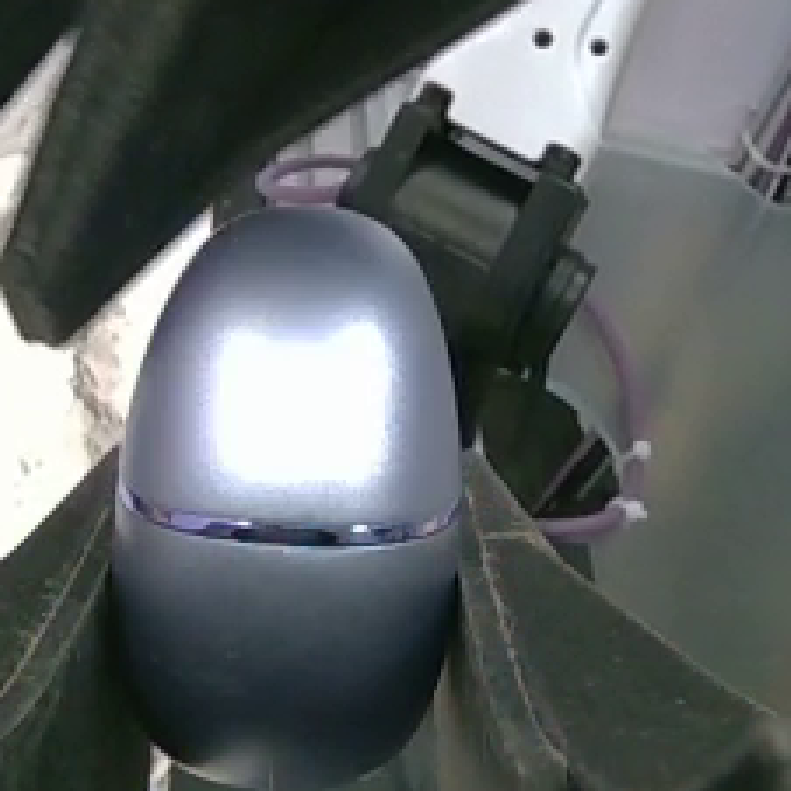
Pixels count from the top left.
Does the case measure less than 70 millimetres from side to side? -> Yes
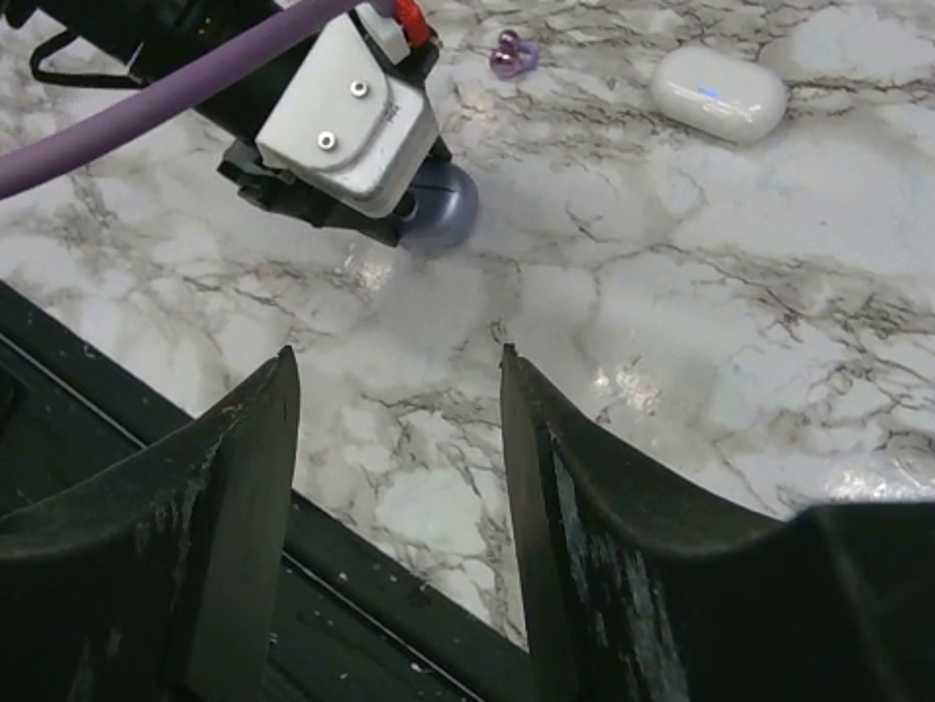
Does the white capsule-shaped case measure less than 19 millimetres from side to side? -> No
